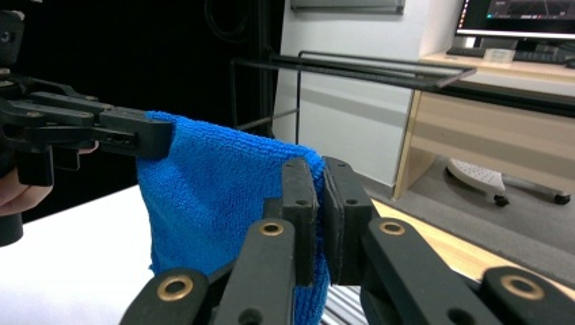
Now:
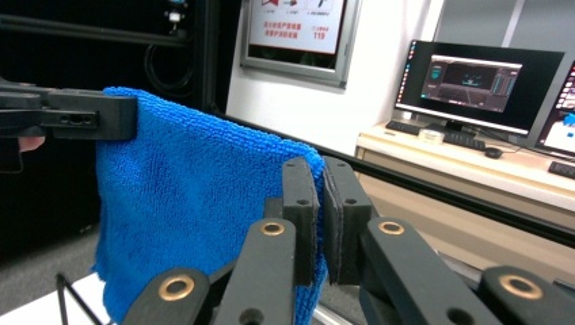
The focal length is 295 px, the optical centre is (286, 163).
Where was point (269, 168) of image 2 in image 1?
moved
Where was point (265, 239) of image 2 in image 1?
on the gripper
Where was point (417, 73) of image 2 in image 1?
out of view
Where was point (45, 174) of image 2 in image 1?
hidden
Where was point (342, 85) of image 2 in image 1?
[399, 11]
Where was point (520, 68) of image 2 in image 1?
out of view
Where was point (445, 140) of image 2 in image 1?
[516, 58]
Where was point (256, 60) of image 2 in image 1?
[308, 0]
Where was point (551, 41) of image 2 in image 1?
out of view
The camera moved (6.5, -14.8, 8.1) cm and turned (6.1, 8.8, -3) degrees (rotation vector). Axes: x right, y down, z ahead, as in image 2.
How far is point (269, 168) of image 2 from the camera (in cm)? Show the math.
Same point in image 1: it moved, so can't triangulate
Depth by eye ≈ 12.9 cm
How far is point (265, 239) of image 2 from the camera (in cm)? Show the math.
Same point in image 1: it moves with the camera, so can't triangulate
Depth by eye ≈ 6.5 cm
